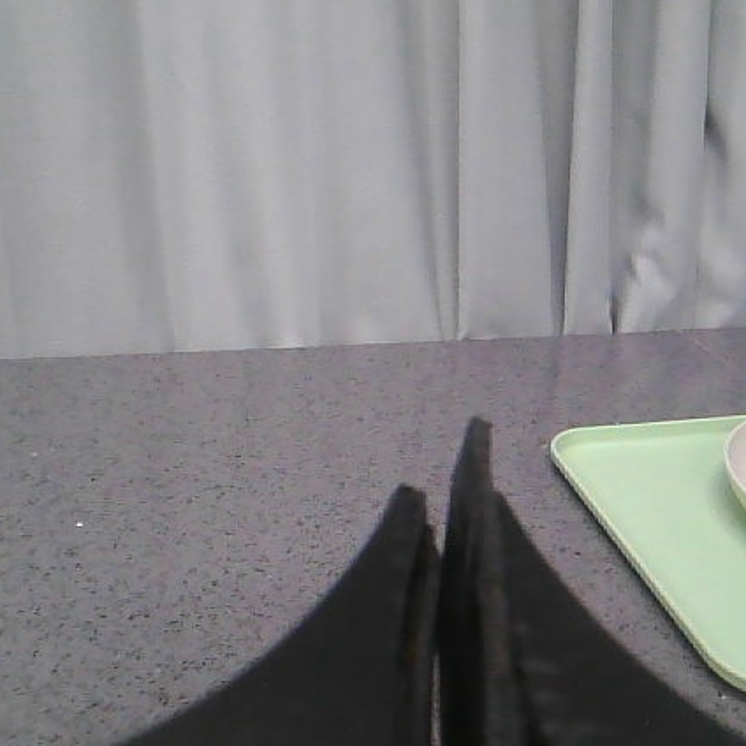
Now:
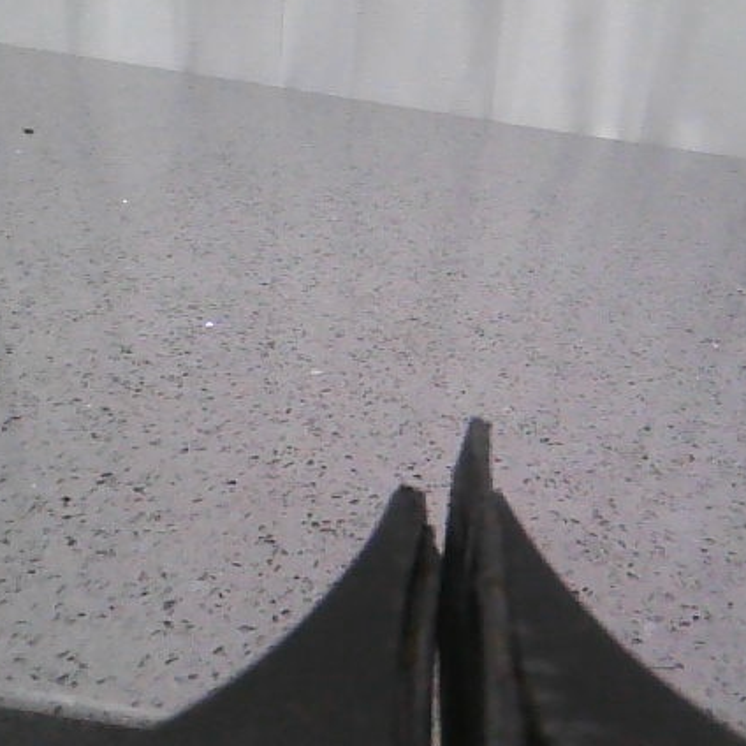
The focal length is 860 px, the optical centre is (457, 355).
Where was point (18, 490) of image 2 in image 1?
out of view
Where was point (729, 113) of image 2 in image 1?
[394, 306]
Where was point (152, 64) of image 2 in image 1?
out of view
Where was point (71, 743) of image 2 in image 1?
out of view
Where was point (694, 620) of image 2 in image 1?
out of view
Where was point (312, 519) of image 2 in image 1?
out of view
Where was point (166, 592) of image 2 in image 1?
out of view
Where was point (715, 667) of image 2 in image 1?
out of view
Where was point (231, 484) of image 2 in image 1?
out of view
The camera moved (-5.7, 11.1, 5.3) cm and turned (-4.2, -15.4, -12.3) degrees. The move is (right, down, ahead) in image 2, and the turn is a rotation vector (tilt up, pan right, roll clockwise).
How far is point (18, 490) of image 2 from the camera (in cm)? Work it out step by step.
In image 1: out of view, so can't triangulate
Depth ≈ 23.1 cm
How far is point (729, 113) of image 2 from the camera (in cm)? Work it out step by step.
In image 1: (394, 306)
Lens distortion: small
Without the rotation = (394, 306) rotated by (4.2, 15.4, 12.3) degrees = (645, 254)
Disparity in y = 254 − 113 = 141 px
Pixels from centre = 254 − 355 = -101 px
Depth = (focal length × move down − pixels from centre × move ahead) / disparity = (860 × 11.1 − (-101) × 5.3) / 141 = (9546 − (-535.3)) / 141 = 10081.3 / 141 = 71.5 cm
